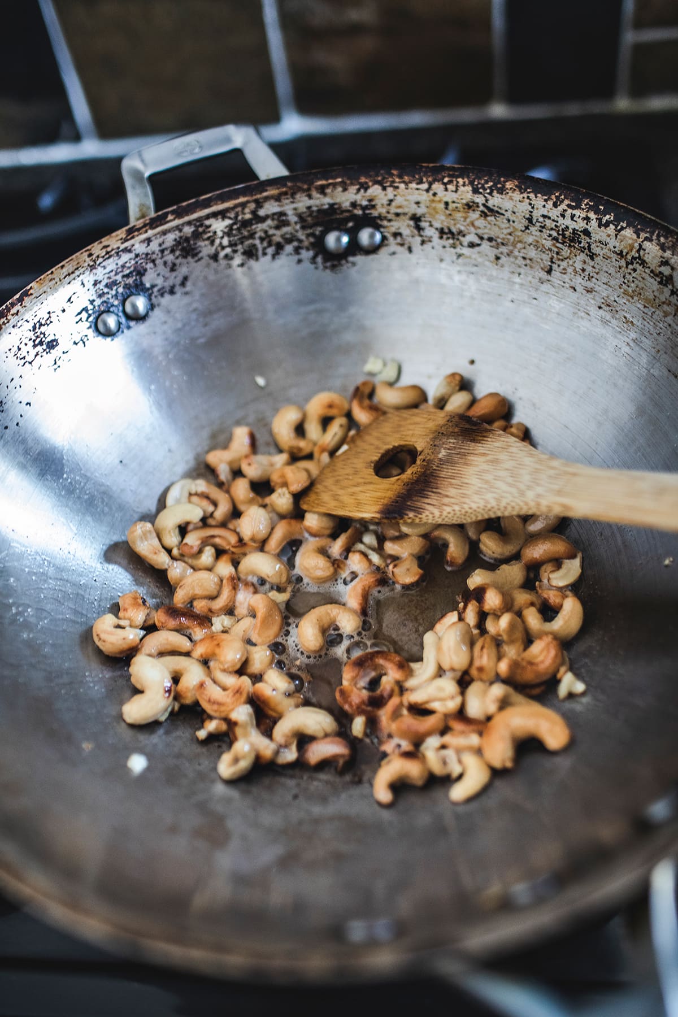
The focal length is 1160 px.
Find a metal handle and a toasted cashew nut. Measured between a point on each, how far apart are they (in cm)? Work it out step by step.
Metal handle: pixel (190, 155), depth: about 50.6 cm
Toasted cashew nut: pixel (520, 731), depth: about 39.6 cm
Gap across the image: about 26.4 cm
Depth gap = 50.6 - 39.6 = 11.0 cm
Distance = sqrt(gap across the image^2 + depth gap^2) = sqrt(26.4^2 + 11.0^2) = 28.6 cm
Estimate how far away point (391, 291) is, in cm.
52.8
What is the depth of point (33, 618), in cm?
44.3
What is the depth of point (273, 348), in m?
0.537
